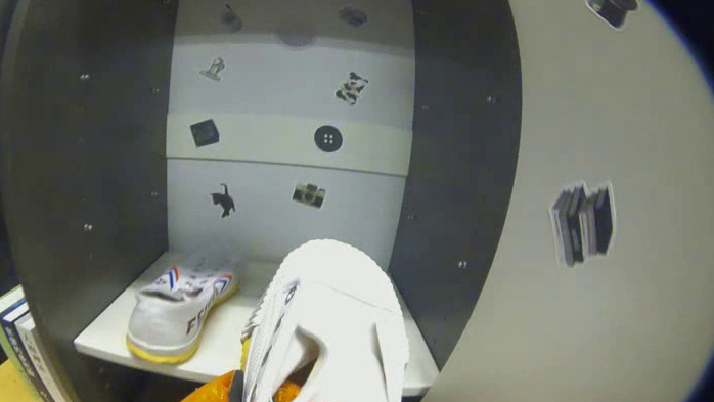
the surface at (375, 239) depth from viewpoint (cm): 47.3
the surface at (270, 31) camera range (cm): 38.3
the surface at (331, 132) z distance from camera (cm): 42.7
